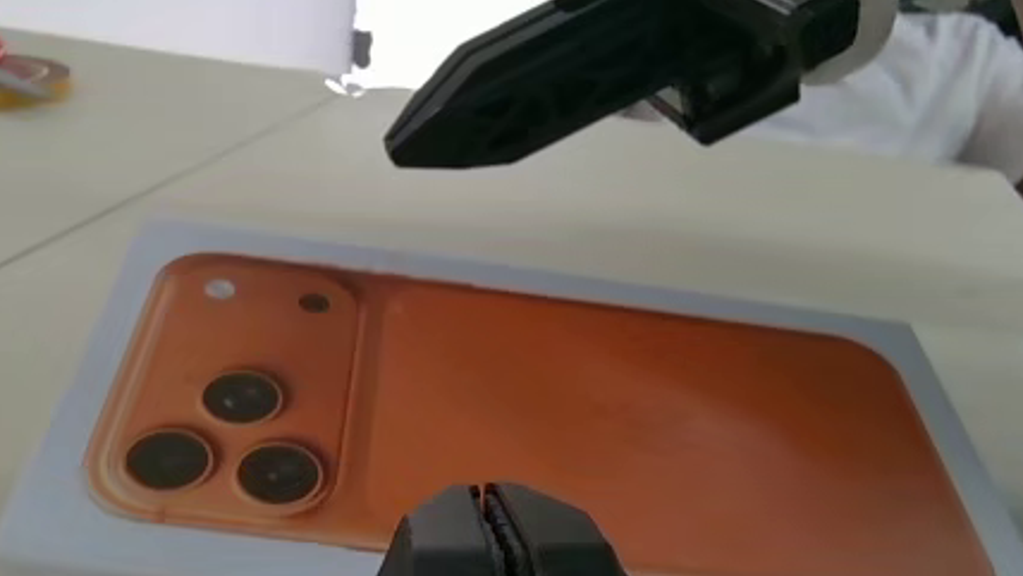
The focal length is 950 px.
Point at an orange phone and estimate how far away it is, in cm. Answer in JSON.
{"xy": [295, 402], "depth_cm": 17.5}
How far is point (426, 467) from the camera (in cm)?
16.6
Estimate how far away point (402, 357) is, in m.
0.187
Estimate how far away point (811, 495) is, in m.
0.176
